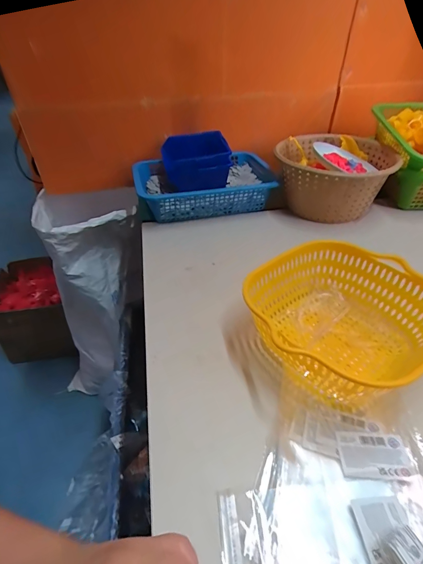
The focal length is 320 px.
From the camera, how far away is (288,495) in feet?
0.904

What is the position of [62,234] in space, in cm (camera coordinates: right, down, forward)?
(-31.2, -10.0, 67.8)

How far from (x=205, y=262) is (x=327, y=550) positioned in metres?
0.392

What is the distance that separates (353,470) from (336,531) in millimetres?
51

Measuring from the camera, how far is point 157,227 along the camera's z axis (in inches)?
24.95

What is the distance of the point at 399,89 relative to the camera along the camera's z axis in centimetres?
72.9

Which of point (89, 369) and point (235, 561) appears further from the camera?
point (89, 369)

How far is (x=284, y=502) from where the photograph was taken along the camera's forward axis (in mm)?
271

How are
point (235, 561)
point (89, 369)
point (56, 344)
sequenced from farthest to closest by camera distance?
point (56, 344), point (89, 369), point (235, 561)

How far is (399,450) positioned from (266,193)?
0.481 meters

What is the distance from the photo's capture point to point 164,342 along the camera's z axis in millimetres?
403

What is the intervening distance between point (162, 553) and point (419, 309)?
35.4cm

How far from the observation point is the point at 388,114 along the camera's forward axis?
0.710 metres

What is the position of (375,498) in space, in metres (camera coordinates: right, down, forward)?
(0.135, 0.178, 0.267)

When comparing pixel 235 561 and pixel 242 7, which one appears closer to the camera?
pixel 235 561

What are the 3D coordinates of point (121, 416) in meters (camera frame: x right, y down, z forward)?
(-0.190, 0.285, 0.687)

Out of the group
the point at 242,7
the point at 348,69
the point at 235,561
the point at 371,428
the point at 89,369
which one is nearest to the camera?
the point at 235,561

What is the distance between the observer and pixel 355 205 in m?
0.601

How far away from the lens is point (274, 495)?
27.5 centimetres

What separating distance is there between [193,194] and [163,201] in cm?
5.7

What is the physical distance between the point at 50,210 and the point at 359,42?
2.549 ft

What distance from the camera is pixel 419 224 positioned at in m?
0.622

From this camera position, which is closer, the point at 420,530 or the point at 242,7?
the point at 420,530
